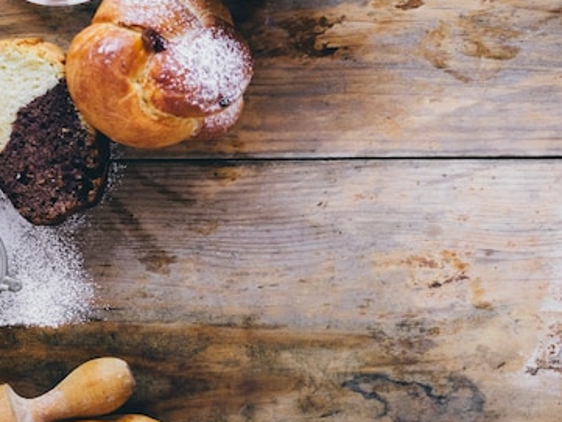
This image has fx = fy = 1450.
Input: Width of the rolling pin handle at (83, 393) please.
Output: 2.9 cm
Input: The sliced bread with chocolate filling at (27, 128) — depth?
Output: 85.6 cm
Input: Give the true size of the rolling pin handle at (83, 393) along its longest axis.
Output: 6.7 cm
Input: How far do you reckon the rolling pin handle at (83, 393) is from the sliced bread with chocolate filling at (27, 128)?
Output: 16.0 cm
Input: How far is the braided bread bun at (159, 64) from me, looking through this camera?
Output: 81.7 cm
